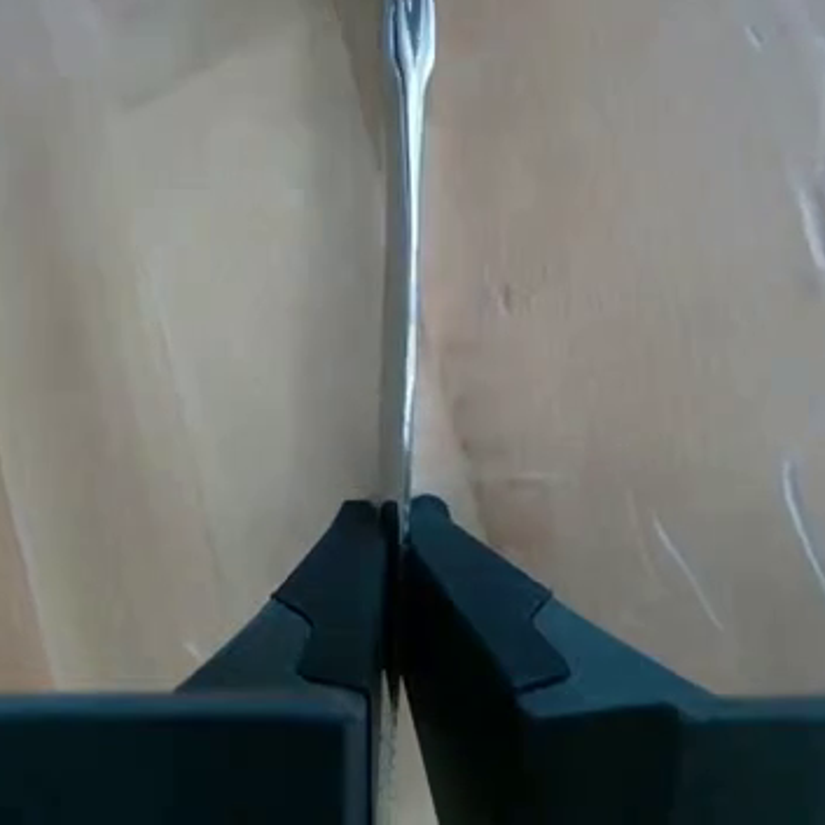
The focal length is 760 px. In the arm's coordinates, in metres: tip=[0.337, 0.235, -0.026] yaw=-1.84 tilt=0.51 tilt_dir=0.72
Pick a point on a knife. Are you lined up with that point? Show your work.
Knife: at (398, 461)
Where the gripper would land: (412, 524)
Offset right in the image ~ -0.003 m
Offset up in the image ~ 0.010 m
Image right, in the arm's axes = (cos(yaw), sin(yaw)) = (cos(-1.84), sin(-1.84)) = (-0.266, -0.964)
Image up, in the arm's axes = (-sin(yaw), cos(yaw)) = (0.964, -0.266)
Move = offset right * image right + offset up * image up = -0.003 * (-0.266, -0.964) + 0.010 * (0.964, -0.266) = (0.010, 0.000) m
Target = tip + move = (0.337, 0.235) + (0.010, 0.000) = (0.347, 0.235) m
Distance to move = sqrt(0.010**2 + 0.000**2) = 0.010 m
Lined up (within 0.02 m)? 0.010 < 0.02, so yes
